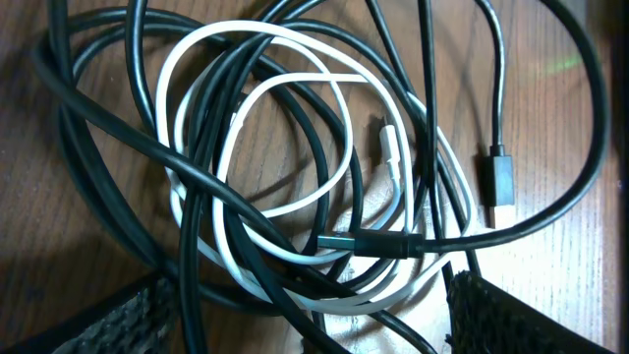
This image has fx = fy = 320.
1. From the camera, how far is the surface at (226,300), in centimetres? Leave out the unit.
11
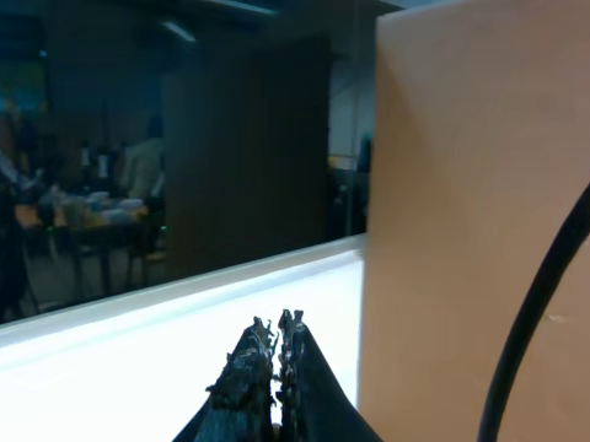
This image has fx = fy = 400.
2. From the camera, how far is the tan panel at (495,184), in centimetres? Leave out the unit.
53
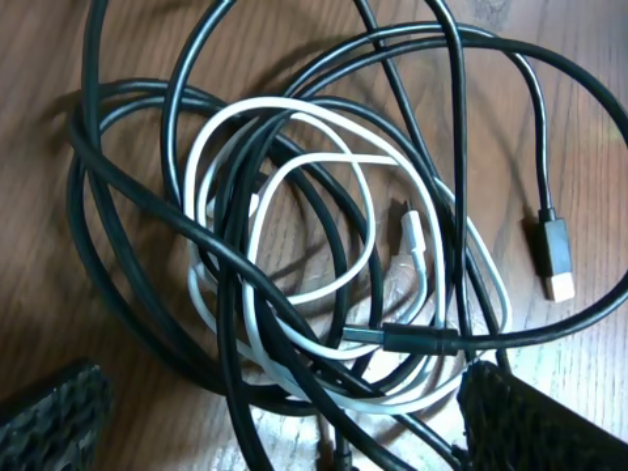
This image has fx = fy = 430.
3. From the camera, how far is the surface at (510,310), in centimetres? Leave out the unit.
20
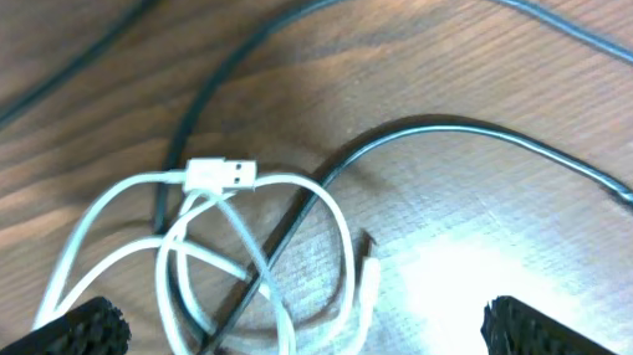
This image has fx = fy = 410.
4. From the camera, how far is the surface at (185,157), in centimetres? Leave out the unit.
16
